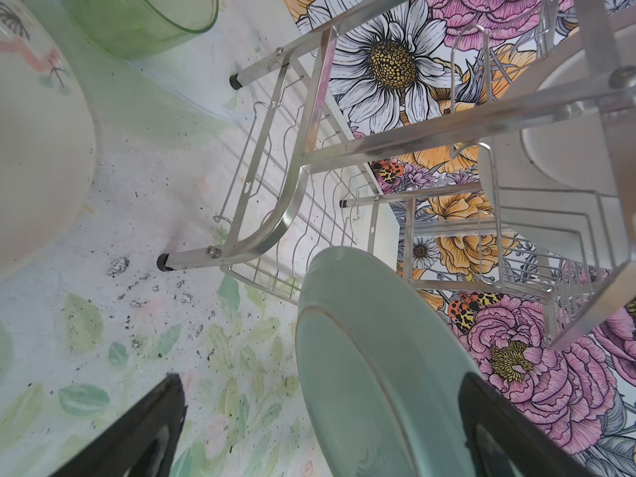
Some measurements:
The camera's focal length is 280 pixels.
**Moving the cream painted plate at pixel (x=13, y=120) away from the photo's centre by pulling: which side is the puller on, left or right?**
Left.

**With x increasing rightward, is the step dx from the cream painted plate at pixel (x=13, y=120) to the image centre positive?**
Yes.

